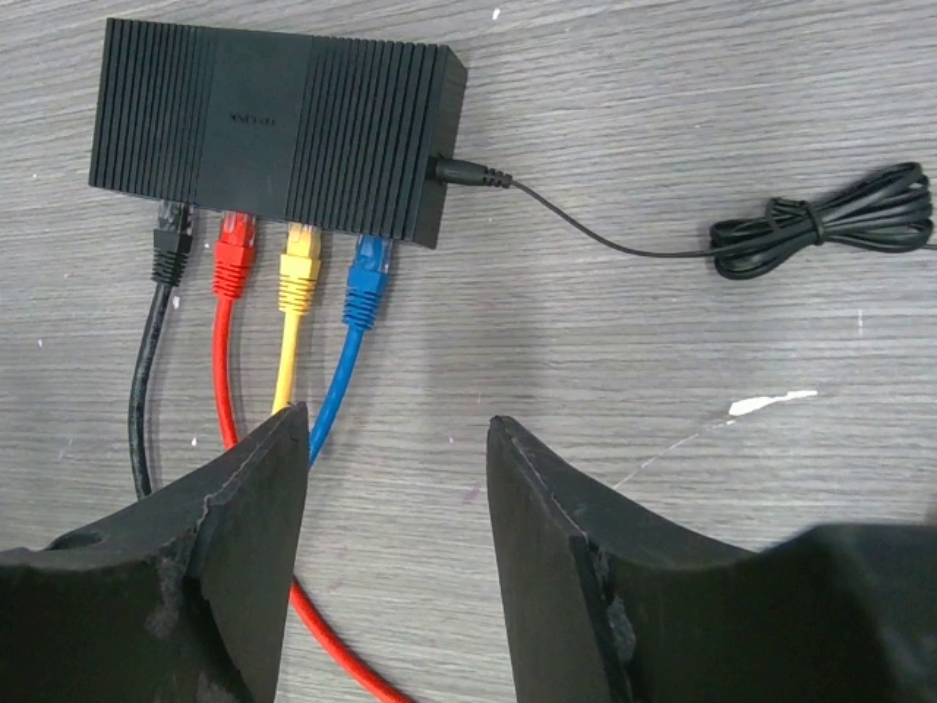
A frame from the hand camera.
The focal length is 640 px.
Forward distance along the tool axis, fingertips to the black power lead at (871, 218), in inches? approximately 2.9 inches
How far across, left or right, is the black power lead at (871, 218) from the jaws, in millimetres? 148 millimetres to the right
